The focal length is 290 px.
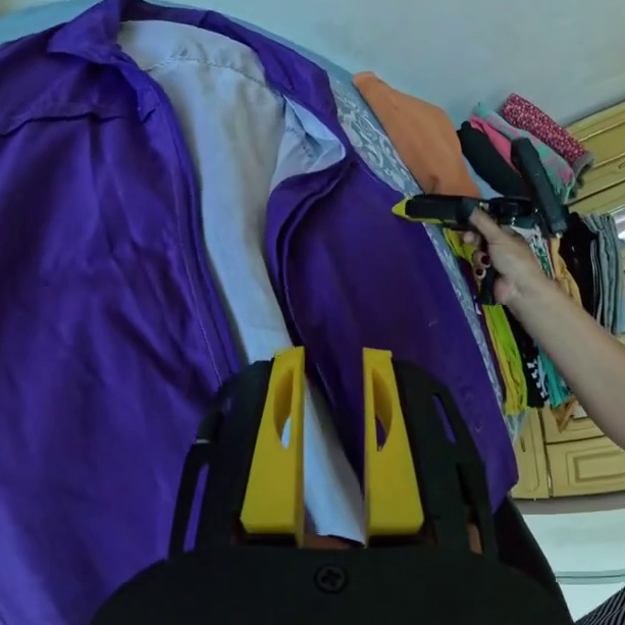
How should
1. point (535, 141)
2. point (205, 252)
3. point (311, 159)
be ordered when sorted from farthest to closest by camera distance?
point (535, 141) > point (311, 159) > point (205, 252)

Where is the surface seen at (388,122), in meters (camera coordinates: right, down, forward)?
(0.162, -0.436, 0.565)

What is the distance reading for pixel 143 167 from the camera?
0.182 m

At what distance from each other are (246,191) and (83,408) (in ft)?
0.622

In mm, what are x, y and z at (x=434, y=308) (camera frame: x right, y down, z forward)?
(168, -9, 373)

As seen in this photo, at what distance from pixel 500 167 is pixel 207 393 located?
3.569 ft

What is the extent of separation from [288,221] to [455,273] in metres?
0.410

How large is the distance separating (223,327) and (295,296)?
2.73 inches

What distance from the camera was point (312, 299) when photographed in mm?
239

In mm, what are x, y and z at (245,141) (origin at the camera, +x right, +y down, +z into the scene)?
(-62, -157, 236)

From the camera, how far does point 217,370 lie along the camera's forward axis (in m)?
0.170

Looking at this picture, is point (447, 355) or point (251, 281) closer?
point (251, 281)

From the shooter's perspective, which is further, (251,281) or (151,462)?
(251,281)

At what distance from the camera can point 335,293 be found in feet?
0.833

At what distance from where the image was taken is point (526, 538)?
28.0 cm

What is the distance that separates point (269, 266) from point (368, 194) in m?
0.219

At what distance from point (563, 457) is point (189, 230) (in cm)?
208.2

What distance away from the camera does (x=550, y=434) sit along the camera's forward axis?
124.1 centimetres

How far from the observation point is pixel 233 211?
207 millimetres

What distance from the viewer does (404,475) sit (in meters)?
0.065

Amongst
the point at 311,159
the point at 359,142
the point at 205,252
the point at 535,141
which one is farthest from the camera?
the point at 535,141

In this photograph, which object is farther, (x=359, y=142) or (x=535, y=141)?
(x=535, y=141)

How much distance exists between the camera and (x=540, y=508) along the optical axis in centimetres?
118.1
